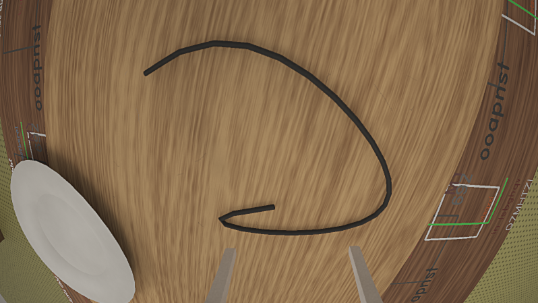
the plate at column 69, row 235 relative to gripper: 23.1cm left / 5.4cm down / 4.1cm forward
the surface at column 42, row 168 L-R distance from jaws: 21.9cm left
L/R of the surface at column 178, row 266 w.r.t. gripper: left
